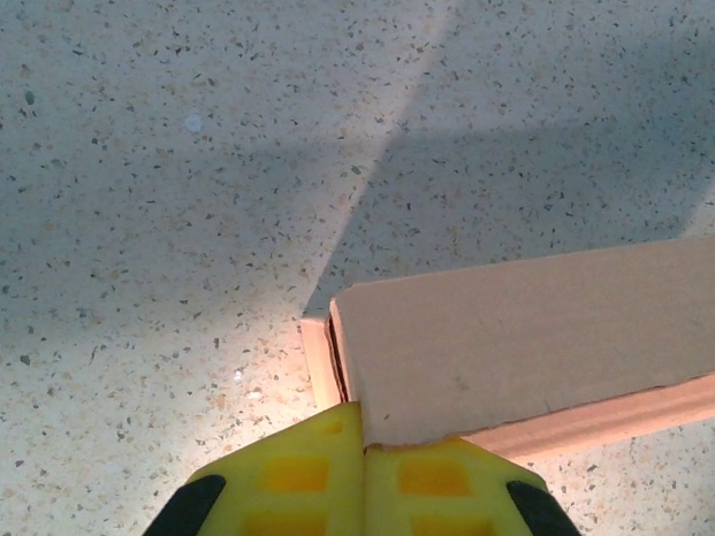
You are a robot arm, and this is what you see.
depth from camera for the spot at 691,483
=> 22.6 cm
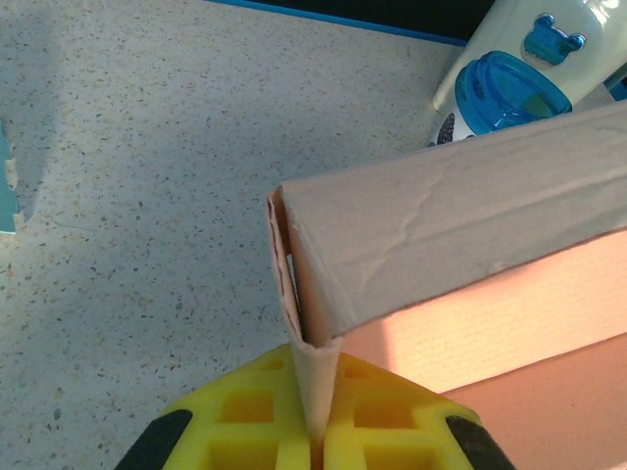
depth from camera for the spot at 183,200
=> 29.2 cm
